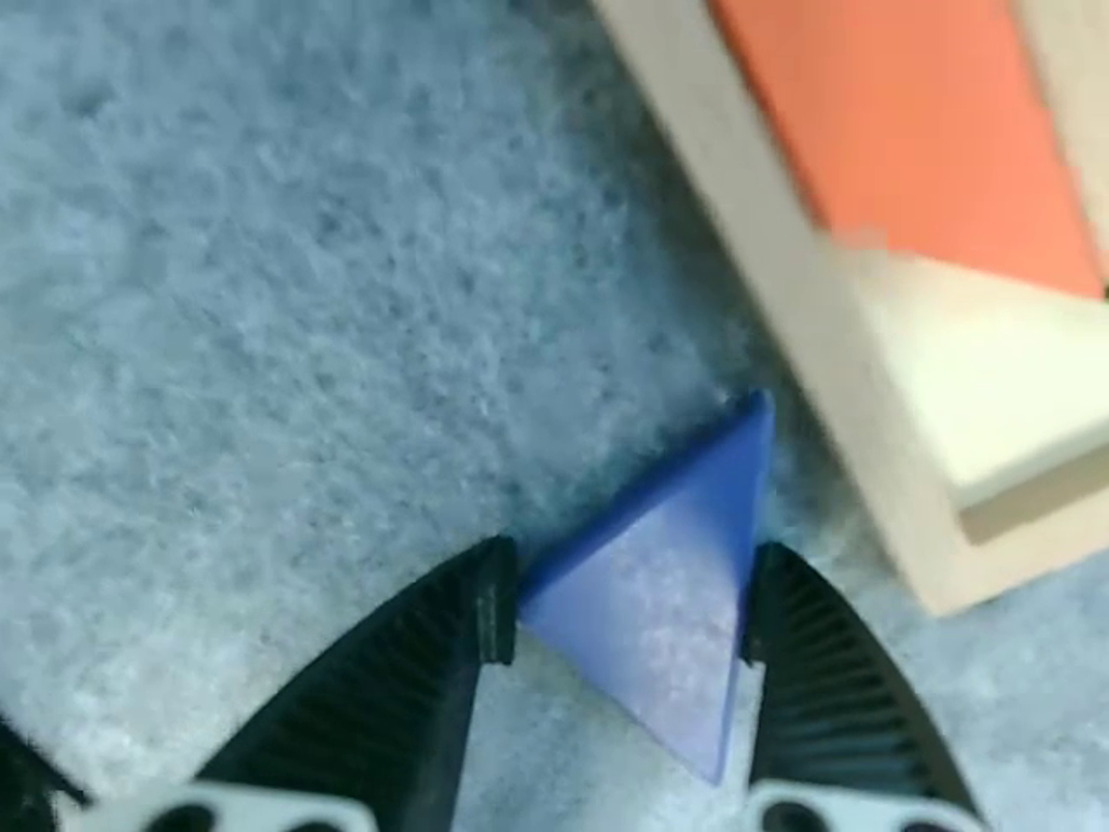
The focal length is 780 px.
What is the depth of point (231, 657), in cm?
12.6
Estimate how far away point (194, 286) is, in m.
0.10
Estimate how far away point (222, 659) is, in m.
0.13
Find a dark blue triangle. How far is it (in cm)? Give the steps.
Pixel: (636, 598)
Endpoints: (546, 558), (743, 587)
Span in pixels = √((743 - 546)² + (587 - 558)²) = 199 px
Actual span ≈ 2.8 cm
Distance from the camera = focal length × actual span / span in pixels = 780 × 2.8 / 199 = 11.0 cm
